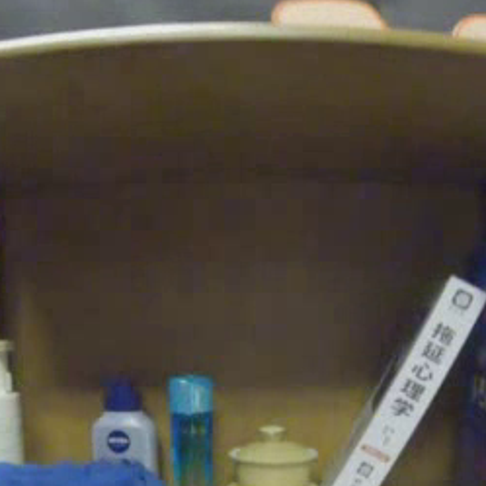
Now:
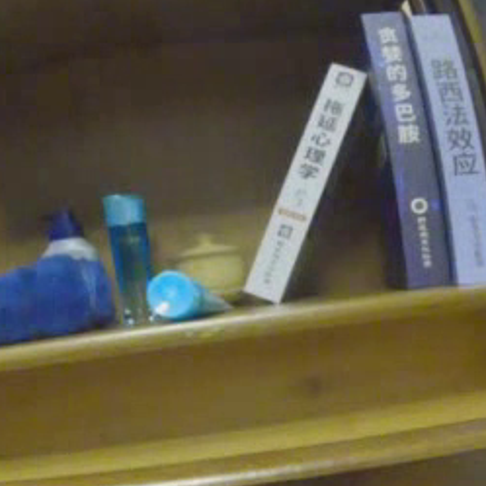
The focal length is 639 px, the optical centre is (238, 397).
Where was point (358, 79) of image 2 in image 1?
[477, 300]
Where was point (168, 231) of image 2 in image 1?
[234, 409]
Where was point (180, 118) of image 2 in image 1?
[264, 271]
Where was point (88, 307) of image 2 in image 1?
out of view
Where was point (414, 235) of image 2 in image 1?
out of view
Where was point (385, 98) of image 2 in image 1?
out of view
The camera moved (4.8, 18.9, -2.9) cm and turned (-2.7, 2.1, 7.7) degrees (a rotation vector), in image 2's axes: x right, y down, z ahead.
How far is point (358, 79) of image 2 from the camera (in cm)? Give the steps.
In image 1: (477, 300)
Lens distortion: too large to triangulate
Estimated depth ≈ 49.4 cm
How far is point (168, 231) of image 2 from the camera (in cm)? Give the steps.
In image 1: (234, 409)
Lens distortion: too large to triangulate
Estimated depth ≈ 69.1 cm
